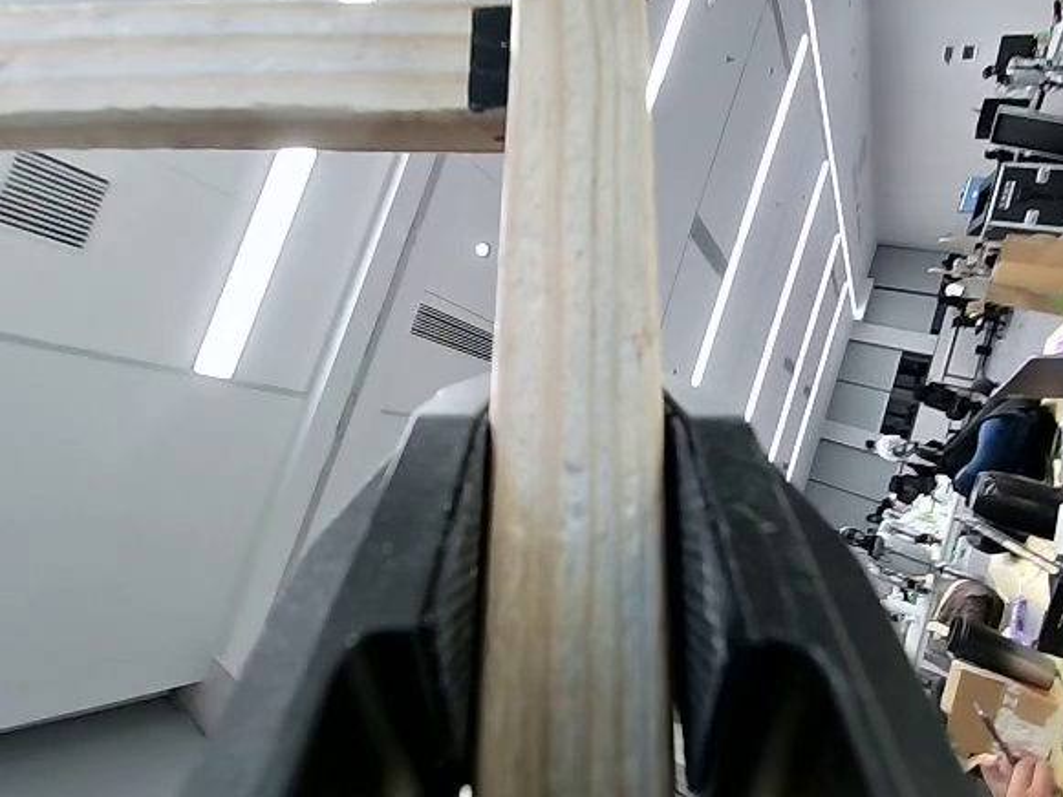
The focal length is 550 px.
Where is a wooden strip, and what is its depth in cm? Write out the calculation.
Location: (279, 74)
Endpoints: (251, 2), (251, 146)
Size in the image = 146 - 2 = 144 px
True size ≈ 3.4 cm
Distance from the camera = focal length · true size / size in the image = 550 · 3.4 / 144 = 13.0 cm
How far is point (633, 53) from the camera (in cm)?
9.5
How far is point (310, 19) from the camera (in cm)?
12.5
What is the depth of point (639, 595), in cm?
6.7
